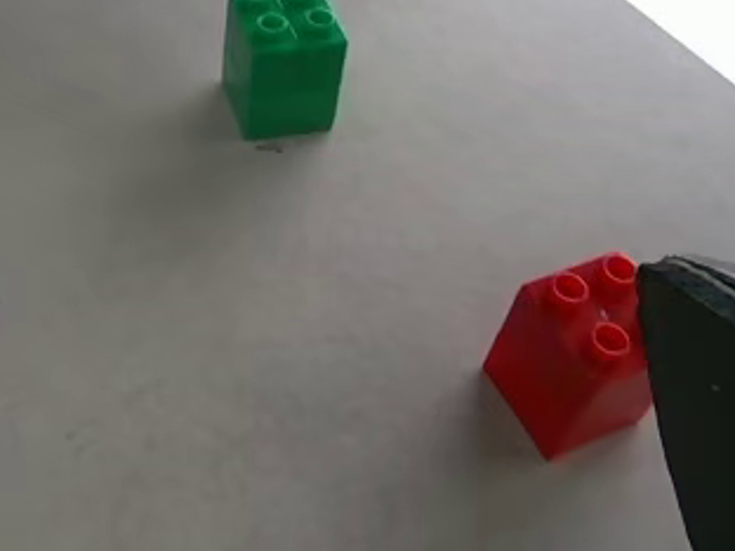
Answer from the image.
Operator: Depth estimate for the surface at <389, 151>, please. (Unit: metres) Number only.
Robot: 0.294
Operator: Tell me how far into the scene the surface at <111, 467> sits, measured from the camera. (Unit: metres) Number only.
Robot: 0.216
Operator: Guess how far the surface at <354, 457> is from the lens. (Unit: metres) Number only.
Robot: 0.229
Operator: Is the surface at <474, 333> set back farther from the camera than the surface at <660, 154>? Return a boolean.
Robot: false
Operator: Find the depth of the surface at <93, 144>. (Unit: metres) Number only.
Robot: 0.277
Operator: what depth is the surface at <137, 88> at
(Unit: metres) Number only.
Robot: 0.294
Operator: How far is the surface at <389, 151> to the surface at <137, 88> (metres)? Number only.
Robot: 0.085
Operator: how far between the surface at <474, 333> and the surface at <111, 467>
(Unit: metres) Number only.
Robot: 0.101
